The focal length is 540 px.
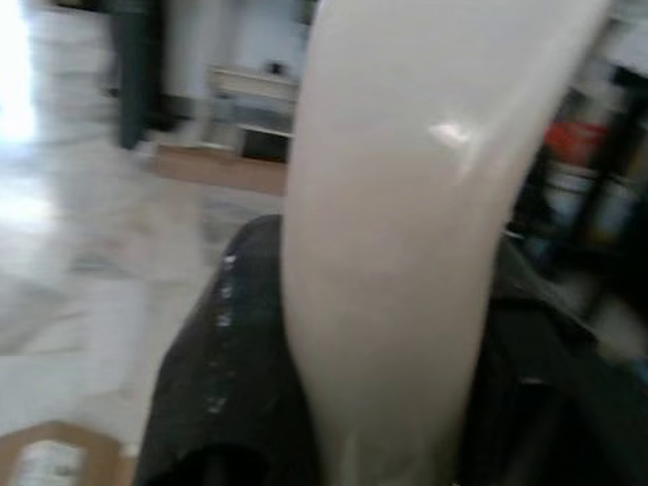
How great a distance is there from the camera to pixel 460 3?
8.3cm

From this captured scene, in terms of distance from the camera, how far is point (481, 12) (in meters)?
0.083

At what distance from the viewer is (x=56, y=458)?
0.813 meters

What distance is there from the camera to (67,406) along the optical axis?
938 mm

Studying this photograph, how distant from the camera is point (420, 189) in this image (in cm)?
8.4

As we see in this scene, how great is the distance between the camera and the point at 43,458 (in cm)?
80.6

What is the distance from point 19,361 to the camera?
998 mm

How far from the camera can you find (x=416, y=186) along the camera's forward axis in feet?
0.275
